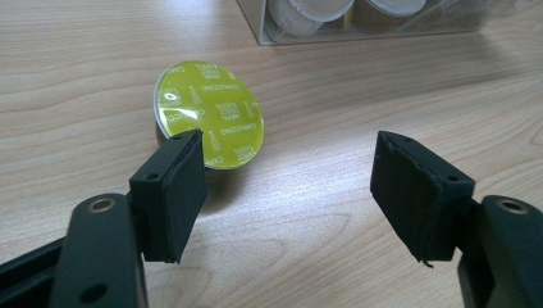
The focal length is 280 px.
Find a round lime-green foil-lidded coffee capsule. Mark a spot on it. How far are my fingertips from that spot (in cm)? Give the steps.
Where the fingertips would meet: at (283, 141), depth ≈ 10.8 cm
Round lime-green foil-lidded coffee capsule: at (209, 113), depth ≈ 12.2 cm
Ahead = object depth − fingertip depth = 12.2 − 10.8 = 1.4 cm
Right of the fingertips ≈ -3.2 cm
Down from the fingertips ≈ -1.3 cm
Total distance = √(ahead² + right² + down²) = √(1.4² + (-3.2)² + (-1.3)²) = 3.7 cm
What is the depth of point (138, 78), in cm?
17.0
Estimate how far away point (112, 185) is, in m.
0.132
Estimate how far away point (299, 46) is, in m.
0.219
